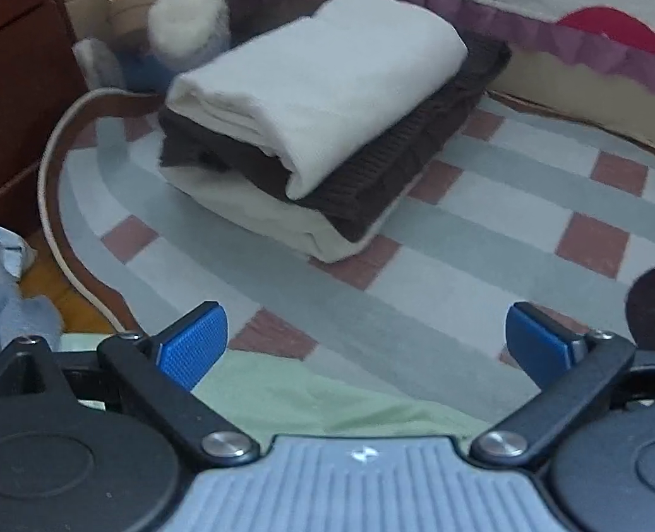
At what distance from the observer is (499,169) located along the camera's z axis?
0.508 m

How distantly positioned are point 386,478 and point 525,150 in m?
0.545

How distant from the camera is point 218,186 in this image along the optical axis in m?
0.449

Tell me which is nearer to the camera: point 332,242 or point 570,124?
point 332,242

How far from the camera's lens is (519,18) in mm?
496

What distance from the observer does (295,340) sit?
41.2 cm

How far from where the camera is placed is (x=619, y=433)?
6.0cm

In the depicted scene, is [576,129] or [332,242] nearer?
[332,242]

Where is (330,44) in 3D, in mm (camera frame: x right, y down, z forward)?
(0, -212, 417)

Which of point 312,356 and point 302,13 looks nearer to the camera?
point 312,356

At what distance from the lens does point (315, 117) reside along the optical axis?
34.9cm

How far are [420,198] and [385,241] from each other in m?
0.071

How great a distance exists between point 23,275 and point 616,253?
0.687 meters

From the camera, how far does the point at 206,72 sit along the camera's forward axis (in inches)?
15.54

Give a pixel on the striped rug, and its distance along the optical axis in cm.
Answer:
(482, 263), 43.1 cm

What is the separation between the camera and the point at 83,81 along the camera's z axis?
0.552 meters

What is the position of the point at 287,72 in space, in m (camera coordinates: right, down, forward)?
(-0.037, -0.168, 0.386)

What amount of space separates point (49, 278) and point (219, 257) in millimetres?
230
